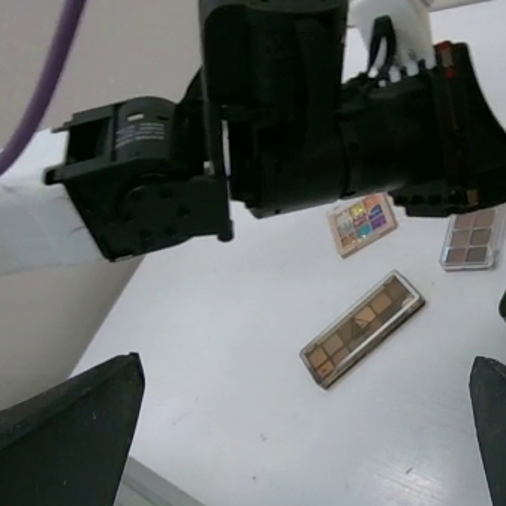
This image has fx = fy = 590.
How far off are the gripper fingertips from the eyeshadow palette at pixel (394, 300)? 424 mm
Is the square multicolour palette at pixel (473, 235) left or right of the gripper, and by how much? 143 mm to the right
